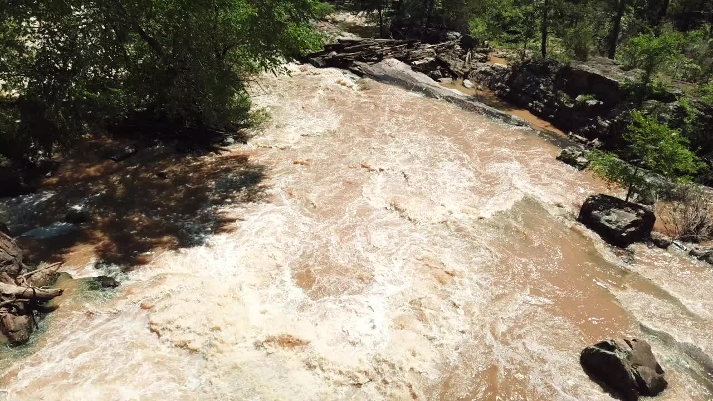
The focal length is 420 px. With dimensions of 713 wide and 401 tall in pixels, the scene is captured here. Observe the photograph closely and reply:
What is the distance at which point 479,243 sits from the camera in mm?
10312

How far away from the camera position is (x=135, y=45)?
11.6 meters

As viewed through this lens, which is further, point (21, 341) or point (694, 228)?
point (694, 228)

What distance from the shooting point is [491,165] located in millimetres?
14367

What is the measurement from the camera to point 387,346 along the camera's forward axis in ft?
24.7

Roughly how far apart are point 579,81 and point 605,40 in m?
9.56

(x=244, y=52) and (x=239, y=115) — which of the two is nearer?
(x=244, y=52)

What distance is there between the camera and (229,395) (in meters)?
6.57

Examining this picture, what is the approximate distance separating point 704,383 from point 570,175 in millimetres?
8115

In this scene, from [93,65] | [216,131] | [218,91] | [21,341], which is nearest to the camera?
[21,341]

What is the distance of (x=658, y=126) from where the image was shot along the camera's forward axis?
432 inches

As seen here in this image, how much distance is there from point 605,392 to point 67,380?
28.0 ft

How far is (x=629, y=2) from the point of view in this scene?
1202 inches

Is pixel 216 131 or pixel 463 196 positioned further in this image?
pixel 216 131

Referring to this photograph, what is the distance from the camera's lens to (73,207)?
10.9 metres

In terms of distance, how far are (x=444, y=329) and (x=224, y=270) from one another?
4.72m

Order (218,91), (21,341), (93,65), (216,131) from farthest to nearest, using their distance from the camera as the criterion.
(216,131) > (218,91) > (93,65) > (21,341)

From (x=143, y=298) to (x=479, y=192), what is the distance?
9.20 m

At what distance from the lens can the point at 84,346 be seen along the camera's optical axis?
7.11m

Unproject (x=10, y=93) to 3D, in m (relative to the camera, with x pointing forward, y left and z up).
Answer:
(12.36, 10.11, 3.12)

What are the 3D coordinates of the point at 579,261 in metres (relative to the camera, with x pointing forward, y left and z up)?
(10.02, -5.27, -1.44)

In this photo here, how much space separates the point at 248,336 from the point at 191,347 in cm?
96

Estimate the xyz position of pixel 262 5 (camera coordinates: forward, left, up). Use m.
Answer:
(11.70, 2.61, 5.40)
